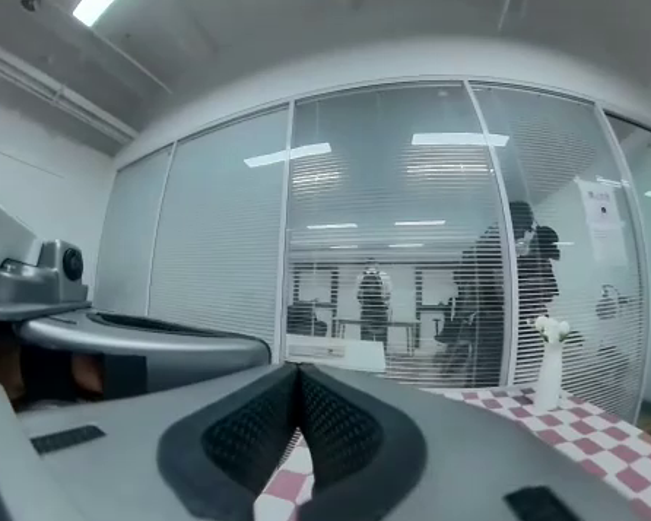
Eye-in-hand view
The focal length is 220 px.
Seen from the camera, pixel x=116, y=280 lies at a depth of five feet.
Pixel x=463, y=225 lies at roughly three feet from the camera.
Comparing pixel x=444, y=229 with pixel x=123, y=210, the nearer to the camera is pixel x=444, y=229.
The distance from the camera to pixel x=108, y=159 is six feet.
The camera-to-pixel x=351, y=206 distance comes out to three feet.
